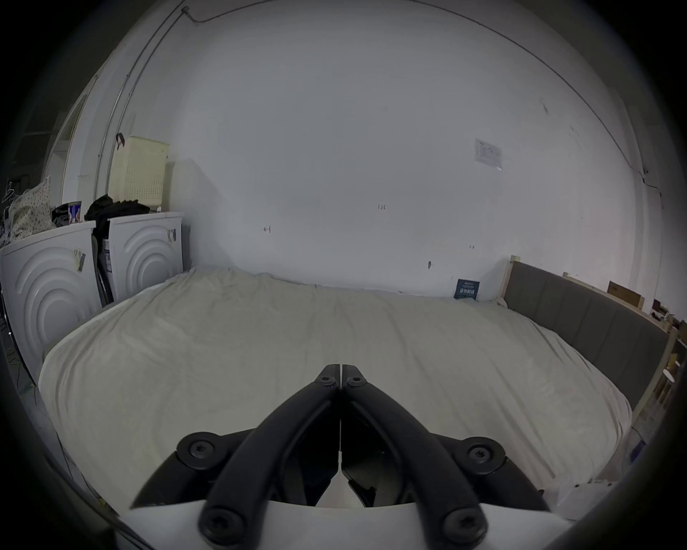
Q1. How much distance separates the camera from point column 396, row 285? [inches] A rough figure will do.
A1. Point column 396, row 285 sits about 47 inches away.

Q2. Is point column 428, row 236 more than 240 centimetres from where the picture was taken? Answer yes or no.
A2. No.

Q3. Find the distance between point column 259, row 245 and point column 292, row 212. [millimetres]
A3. About 289 millimetres apart.

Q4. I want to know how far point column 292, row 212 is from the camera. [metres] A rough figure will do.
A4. The depth is 1.11 metres.

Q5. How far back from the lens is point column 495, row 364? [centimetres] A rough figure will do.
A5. Approximately 50 centimetres.

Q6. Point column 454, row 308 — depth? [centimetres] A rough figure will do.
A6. Roughly 96 centimetres.

